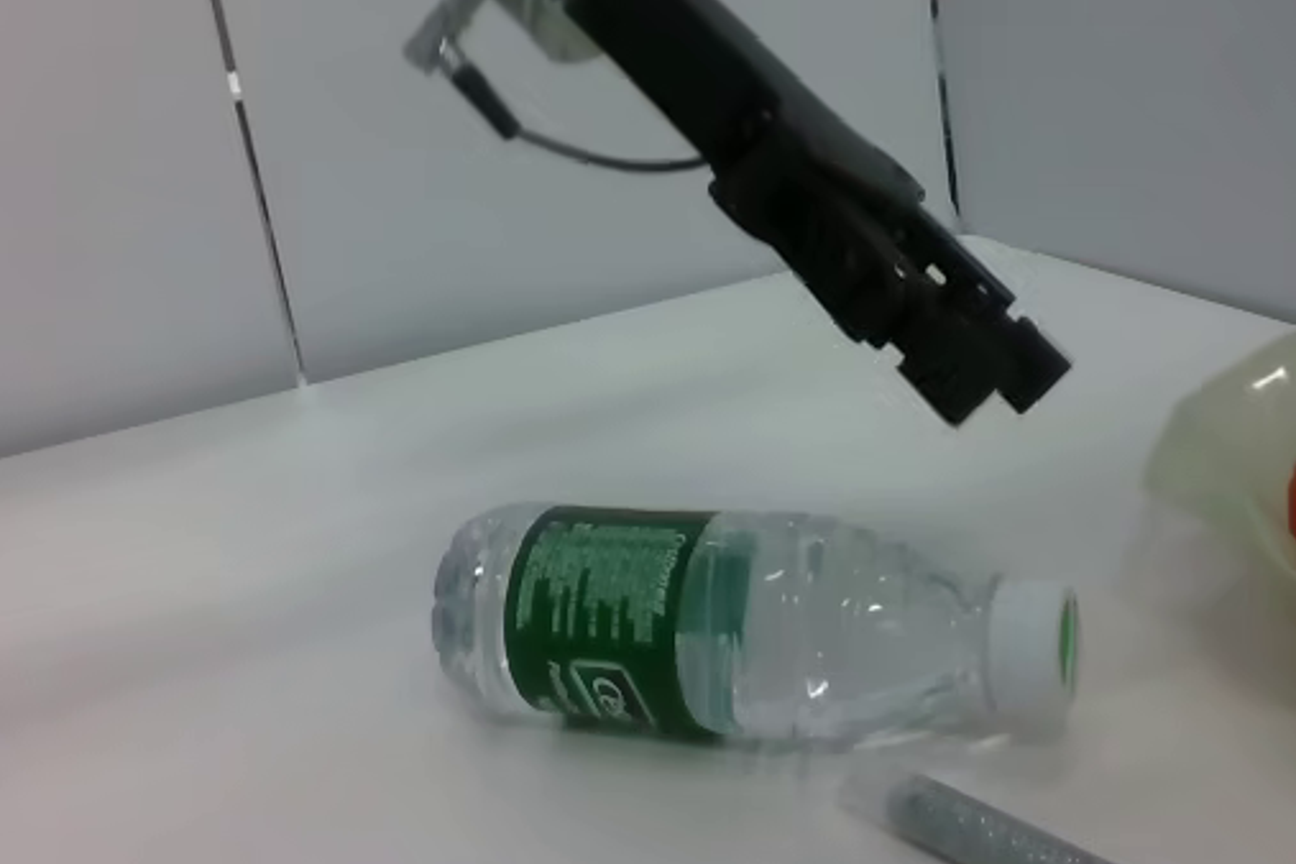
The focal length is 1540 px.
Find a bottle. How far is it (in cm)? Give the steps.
Pixel: (701, 627)
Edge pixels: (433, 614), (1076, 638)
Span in pixels = √((1076 - 433)² + (638 - 614)²) = 643 px
Real span ≈ 18.0 cm
Distance = focal length · real span / span in pixels = 1540 · 18.0 / 643 = 43.1 cm
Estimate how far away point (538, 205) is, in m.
0.882
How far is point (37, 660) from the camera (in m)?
0.542
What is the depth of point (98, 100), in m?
0.798
